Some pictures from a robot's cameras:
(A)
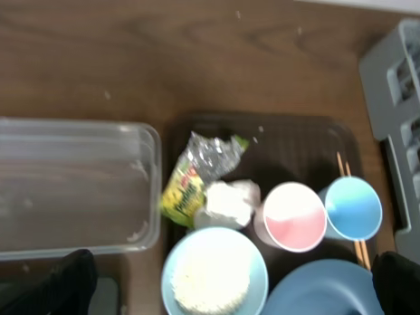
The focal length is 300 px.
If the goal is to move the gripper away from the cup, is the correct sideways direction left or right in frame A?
left
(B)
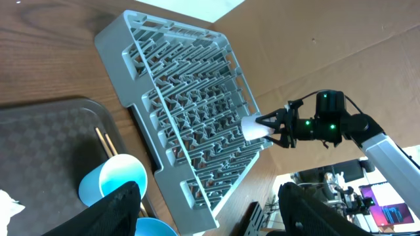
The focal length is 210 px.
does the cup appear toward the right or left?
left
